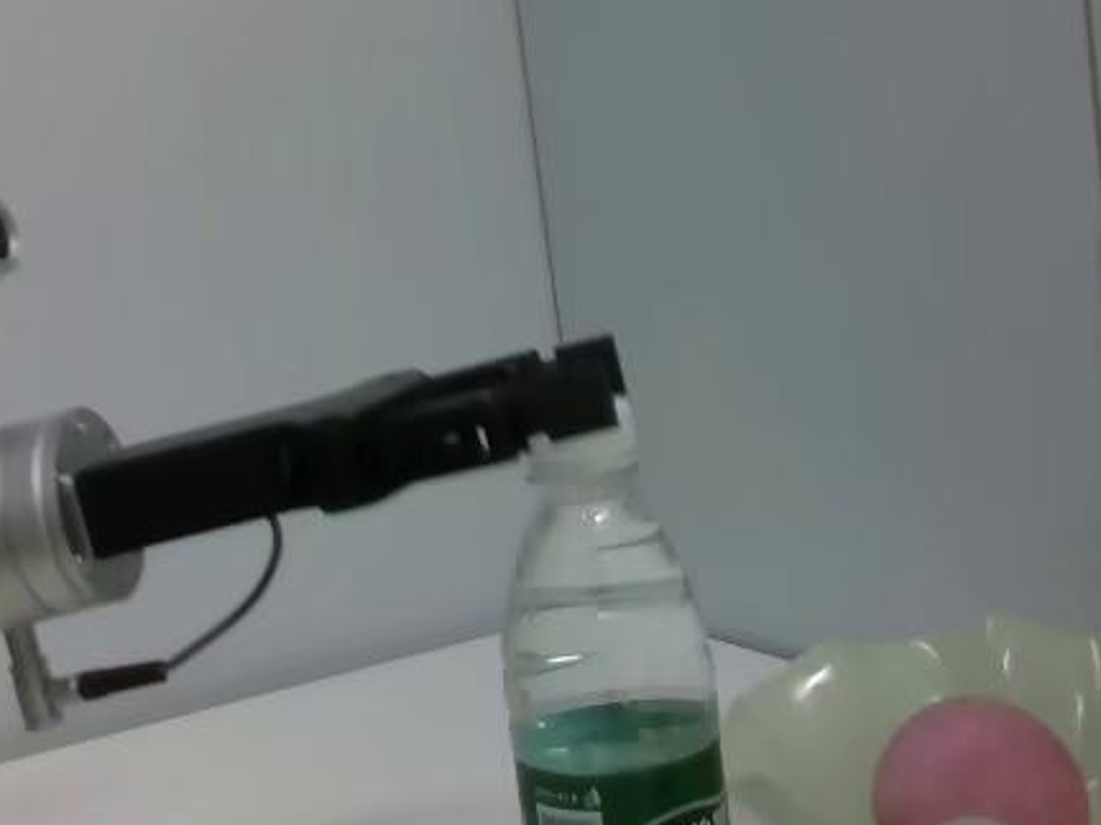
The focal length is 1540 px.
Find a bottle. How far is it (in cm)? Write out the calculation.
Location: (609, 667)
Endpoints: (507, 686), (710, 660)
Apparent size = sqrt((710 - 507)**2 + (686 - 660)**2) = 205 px
Physical size ~ 5.9 cm
Distance from the camera = focal length * physical size / apparent size = 1540 * 5.9 / 205 = 44.3 cm
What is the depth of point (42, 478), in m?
0.45
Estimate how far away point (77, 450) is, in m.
0.46
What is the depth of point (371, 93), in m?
0.90
